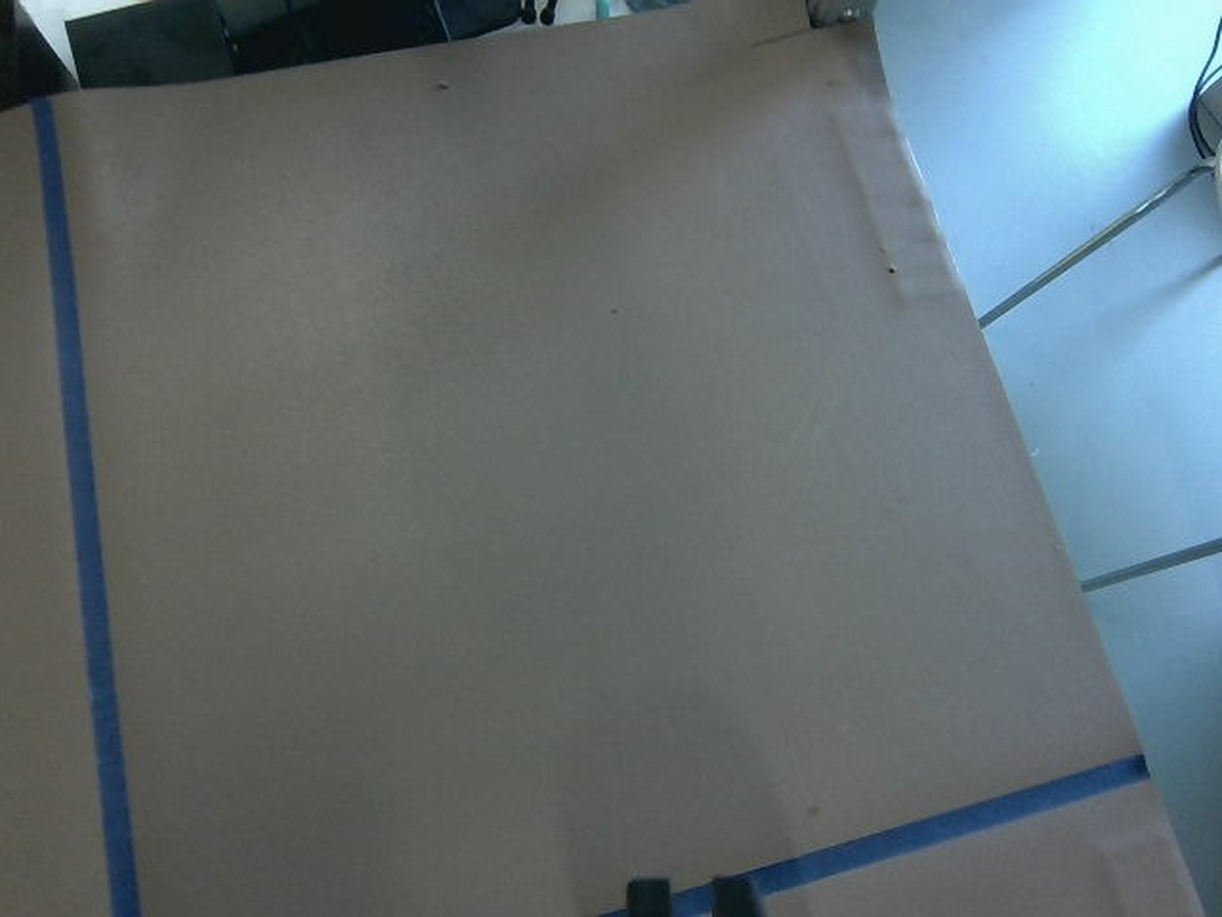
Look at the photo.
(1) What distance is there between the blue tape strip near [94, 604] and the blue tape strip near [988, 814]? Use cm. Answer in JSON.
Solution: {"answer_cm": 37.0}
